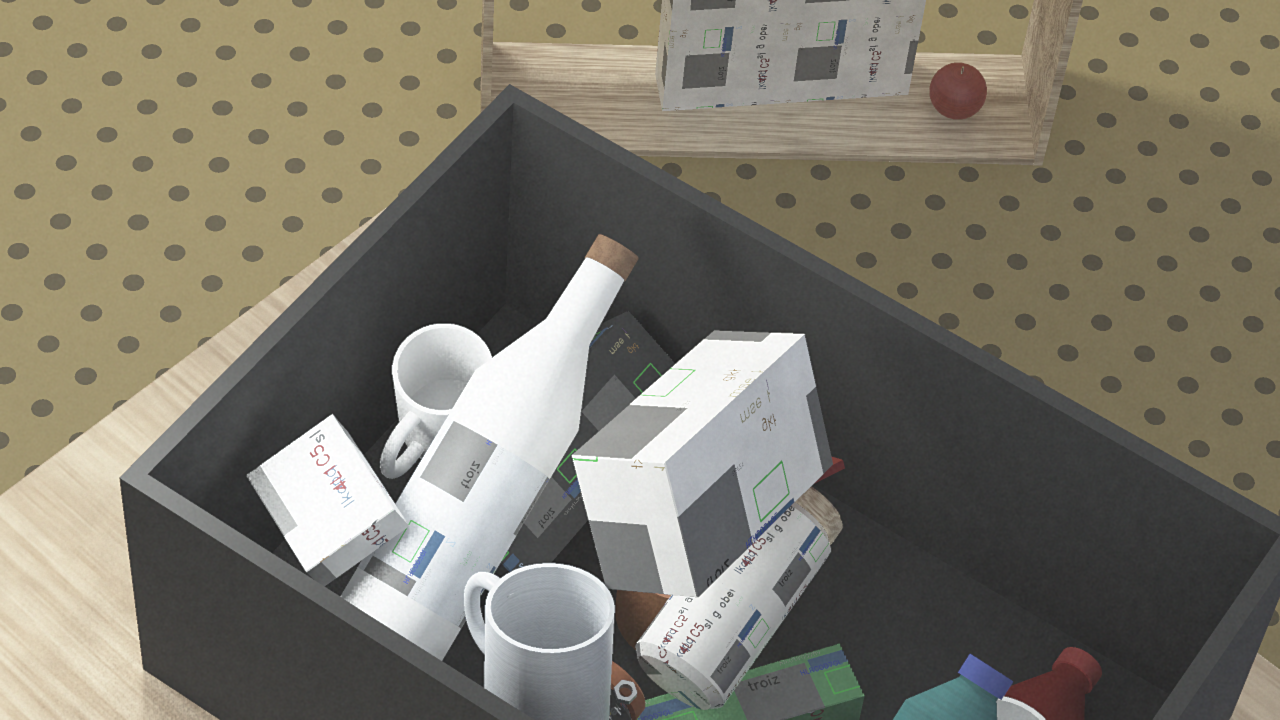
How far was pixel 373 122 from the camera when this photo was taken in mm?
3613

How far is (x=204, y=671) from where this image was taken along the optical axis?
2.029 m

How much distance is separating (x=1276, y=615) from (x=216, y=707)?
5.048 feet

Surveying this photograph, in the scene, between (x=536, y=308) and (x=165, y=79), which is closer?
(x=536, y=308)

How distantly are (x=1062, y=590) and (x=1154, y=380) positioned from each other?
1379 millimetres

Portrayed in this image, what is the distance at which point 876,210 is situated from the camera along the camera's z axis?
11.741ft

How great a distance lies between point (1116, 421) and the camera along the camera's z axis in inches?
134.64

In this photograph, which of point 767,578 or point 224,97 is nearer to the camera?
point 767,578

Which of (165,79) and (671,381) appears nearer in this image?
(671,381)

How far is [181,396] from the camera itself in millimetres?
2221

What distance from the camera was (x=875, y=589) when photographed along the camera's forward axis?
2.155m

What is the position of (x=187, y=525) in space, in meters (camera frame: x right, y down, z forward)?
(-0.270, 0.099, 1.900)

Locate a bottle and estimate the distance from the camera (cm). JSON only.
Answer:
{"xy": [489, 464], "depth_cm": 198.5}

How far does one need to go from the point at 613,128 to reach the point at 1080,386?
0.610 metres

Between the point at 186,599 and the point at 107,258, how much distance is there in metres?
1.552

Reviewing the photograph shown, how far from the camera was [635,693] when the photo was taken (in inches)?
77.85

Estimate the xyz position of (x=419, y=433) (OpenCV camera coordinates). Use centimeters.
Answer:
(-14.5, 4.8, 208.6)

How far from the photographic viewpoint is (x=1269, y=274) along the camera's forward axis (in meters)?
3.556
